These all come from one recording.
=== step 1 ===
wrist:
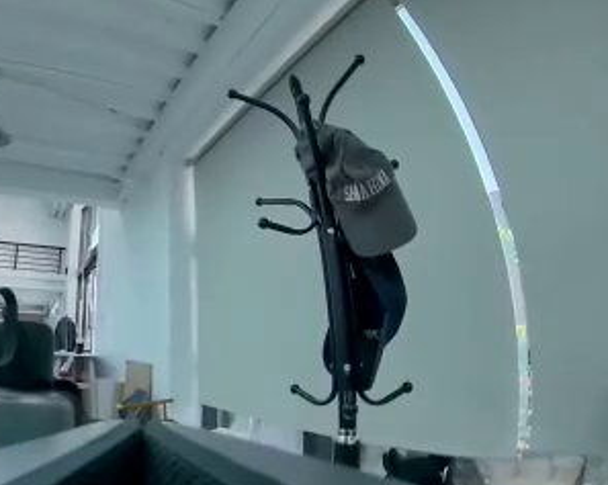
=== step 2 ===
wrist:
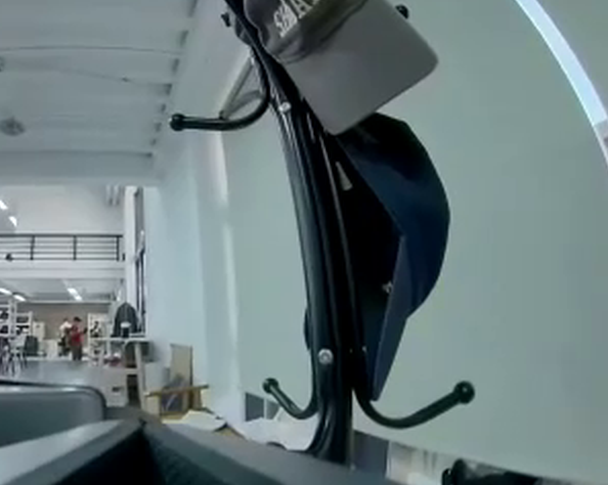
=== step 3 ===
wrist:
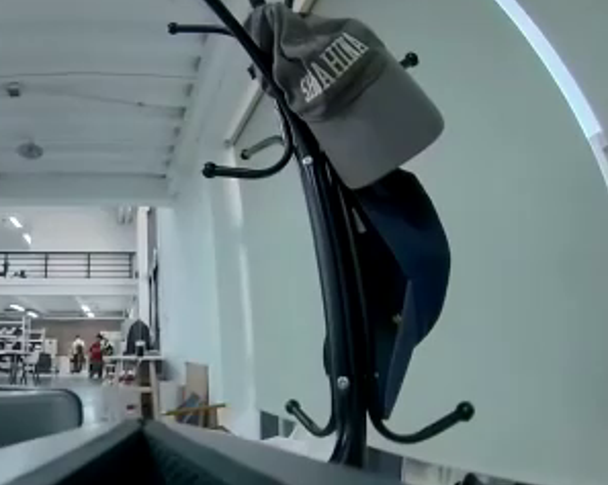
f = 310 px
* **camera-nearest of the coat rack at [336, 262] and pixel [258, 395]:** The coat rack at [336, 262]
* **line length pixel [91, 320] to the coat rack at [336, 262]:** 3.27 meters
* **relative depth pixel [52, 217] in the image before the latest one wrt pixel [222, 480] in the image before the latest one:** 2.41 meters
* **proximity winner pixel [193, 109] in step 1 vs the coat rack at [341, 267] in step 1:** The coat rack at [341, 267] in step 1
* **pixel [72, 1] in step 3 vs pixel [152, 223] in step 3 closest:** Pixel [72, 1] in step 3
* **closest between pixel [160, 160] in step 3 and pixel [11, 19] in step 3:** Pixel [11, 19] in step 3
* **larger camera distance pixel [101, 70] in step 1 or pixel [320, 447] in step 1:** Pixel [101, 70] in step 1
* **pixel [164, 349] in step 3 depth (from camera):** 2.66 meters
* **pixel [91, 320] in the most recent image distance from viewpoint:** 2.63 meters
